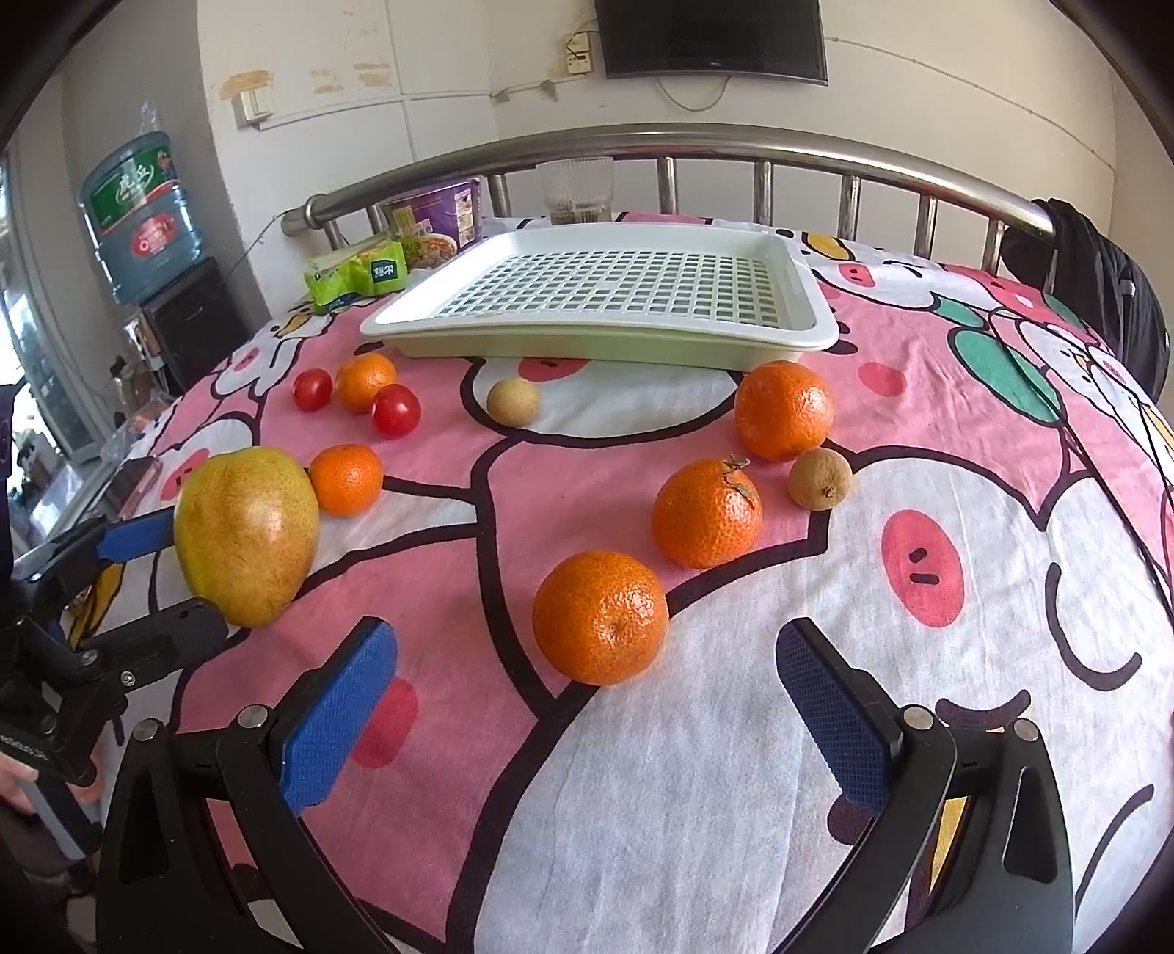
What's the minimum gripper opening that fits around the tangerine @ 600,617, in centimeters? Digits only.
3.8
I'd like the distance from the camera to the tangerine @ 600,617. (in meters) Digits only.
0.115
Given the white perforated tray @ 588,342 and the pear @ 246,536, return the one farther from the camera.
white perforated tray
